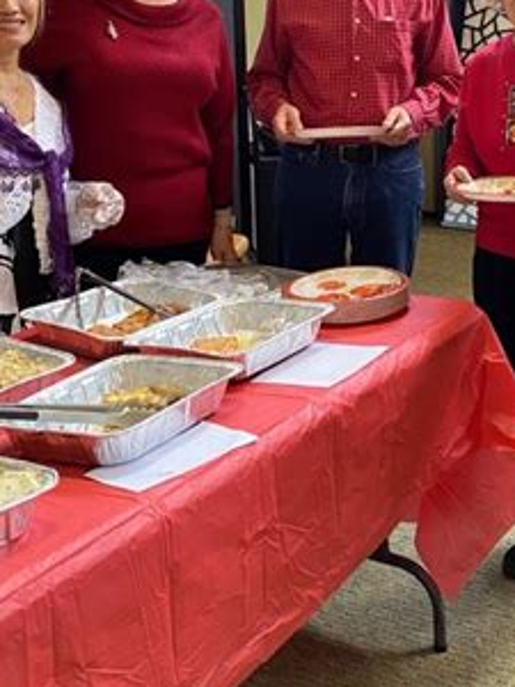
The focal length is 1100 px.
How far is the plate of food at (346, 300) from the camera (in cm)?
199.6
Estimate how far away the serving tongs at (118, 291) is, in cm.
183.0
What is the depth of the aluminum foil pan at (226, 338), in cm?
176.7
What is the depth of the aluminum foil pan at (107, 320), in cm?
181.1
